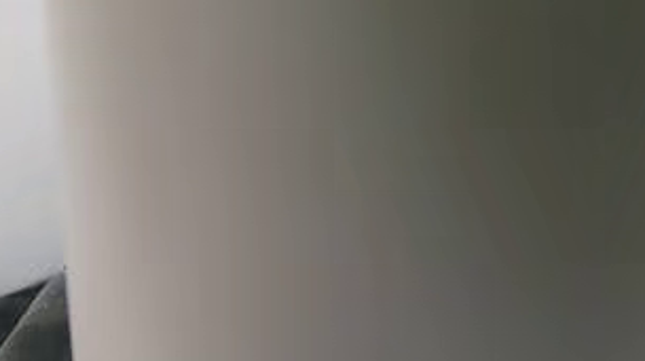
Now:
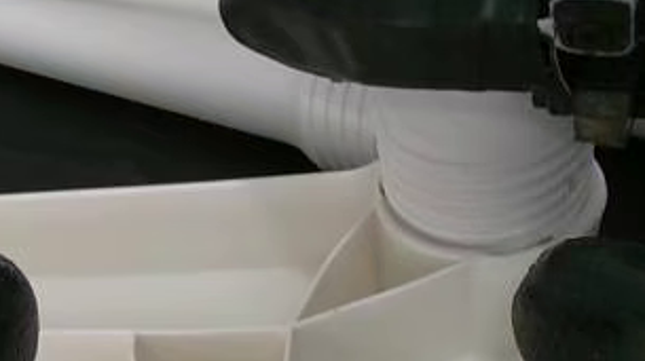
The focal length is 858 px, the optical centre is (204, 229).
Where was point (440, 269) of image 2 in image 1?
out of view
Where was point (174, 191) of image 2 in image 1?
out of view
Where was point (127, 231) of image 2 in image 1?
out of view
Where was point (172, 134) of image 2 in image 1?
out of view
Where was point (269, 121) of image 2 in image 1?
out of view
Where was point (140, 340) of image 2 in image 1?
out of view
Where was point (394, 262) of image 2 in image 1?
out of view
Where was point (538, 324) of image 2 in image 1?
on the gripper
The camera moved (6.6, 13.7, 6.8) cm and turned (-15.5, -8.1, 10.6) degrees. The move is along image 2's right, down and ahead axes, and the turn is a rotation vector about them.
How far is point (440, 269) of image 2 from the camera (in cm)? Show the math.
Match in image 1: out of view, so can't triangulate
Depth by eye ≈ 20.9 cm
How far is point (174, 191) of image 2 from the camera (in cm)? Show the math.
Match in image 1: out of view, so can't triangulate
Depth by eye ≈ 24.4 cm
